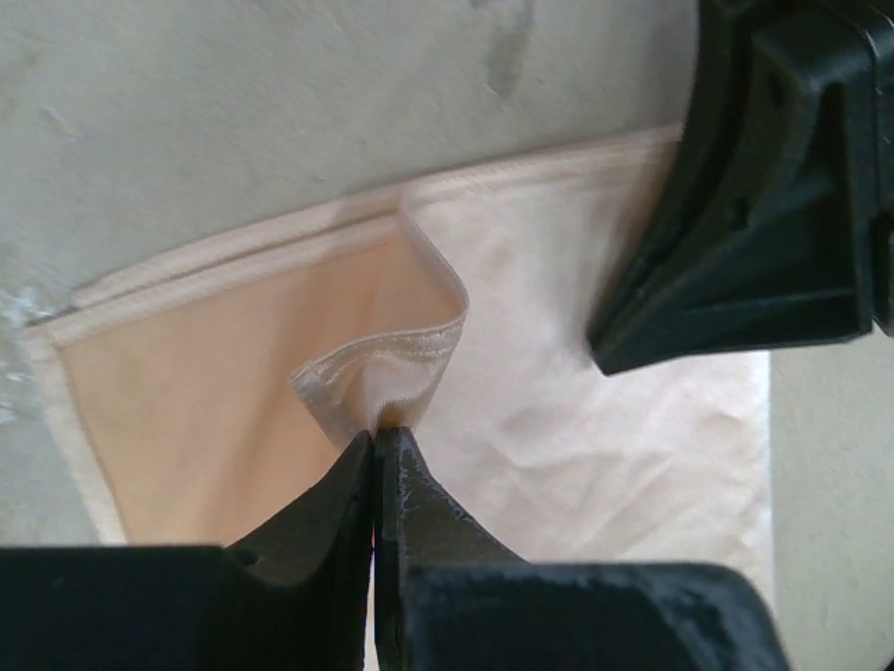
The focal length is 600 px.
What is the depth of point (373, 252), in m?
0.193
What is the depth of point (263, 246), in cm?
18.3
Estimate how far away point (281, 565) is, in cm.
7.2
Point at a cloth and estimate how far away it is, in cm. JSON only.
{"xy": [384, 308], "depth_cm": 19.8}
